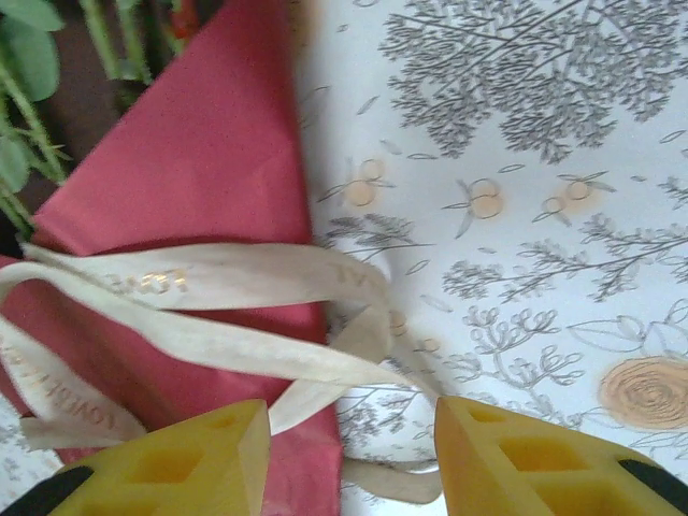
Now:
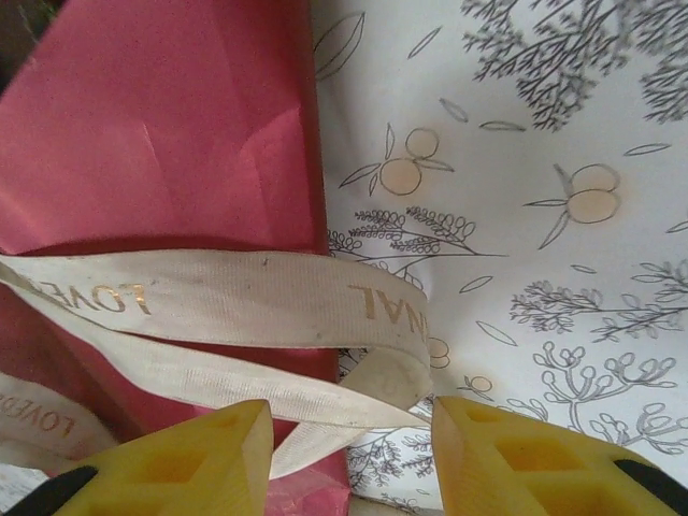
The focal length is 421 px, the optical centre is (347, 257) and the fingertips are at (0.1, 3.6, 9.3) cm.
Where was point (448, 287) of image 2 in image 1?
[399, 271]
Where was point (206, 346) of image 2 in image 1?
[226, 314]
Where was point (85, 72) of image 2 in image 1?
[154, 128]
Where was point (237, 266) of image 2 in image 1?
[249, 252]
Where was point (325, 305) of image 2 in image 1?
[314, 277]
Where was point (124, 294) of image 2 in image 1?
[167, 278]
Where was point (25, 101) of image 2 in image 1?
[111, 148]
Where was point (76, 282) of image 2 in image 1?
[133, 272]
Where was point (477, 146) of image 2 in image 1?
[408, 170]
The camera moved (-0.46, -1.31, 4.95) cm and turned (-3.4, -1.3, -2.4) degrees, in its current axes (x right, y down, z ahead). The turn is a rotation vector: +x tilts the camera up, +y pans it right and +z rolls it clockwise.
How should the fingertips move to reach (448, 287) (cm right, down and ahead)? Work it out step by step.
Same point in image 1: (399, 271)
Lens distortion: small
With the camera's turn undone = (399, 271) rotated by (3.4, 1.3, 2.4) degrees = (409, 248)
Parallax in x = 409 − 448 = -39 px
Pixels from centre = 409 − 347 = 62 px
Depth = (focal length × move right − pixels from centre × move ahead) / parallax = (421 × (-0.46) − 62 × 4.95) / (-39) = (-193.66 − 306.9) / (-39) = -500.56 / (-39) = 12.8 cm
Right of the camera = (x − centre x) × depth / focal length = (448 − 347) × 12.8 / 421 = 3.1 cm
Down from the camera = (y − centre y) × depth / focal length = (287 − 257) × 12.8 / 421 = 0.9 cm
Offset = (right, down, depth) − fingertips = (3.1, 0.9, 12.8) − (0.1, 3.6, 9.3) = (3.0, -2.7, 3.5) cm
Between the fingers? no
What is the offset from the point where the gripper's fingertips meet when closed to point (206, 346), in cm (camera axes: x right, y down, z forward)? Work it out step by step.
Same point in image 1: (226, 314)
Lens distortion: small
With the camera's turn undone = (226, 314) rotated by (3.4, 1.3, 2.4) degrees = (235, 284)
Parallax in y = 284 − 346 = -62 px
Pixels from centre = 284 − 257 = 27 px
Depth = (focal length × move down − pixels from centre × move ahead) / parallax = (421 × (-1.31) − 27 × 4.95) / (-62) = (-551.51 − 133.65) / (-62) = -685.16 / (-62) = 11.1 cm
Right of the camera = (x − centre x) × depth / focal length = (206 − 347) × 11.1 / 421 = -3.7 cm
Down from the camera = (y − centre y) × depth / focal length = (346 − 257) × 11.1 / 421 = 2.3 cm
Offset = (right, down, depth) − fingertips = (-3.7, 2.3, 11.1) − (0.1, 3.6, 9.3) = (-3.8, -1.3, 1.8) cm
Between the fingers? no
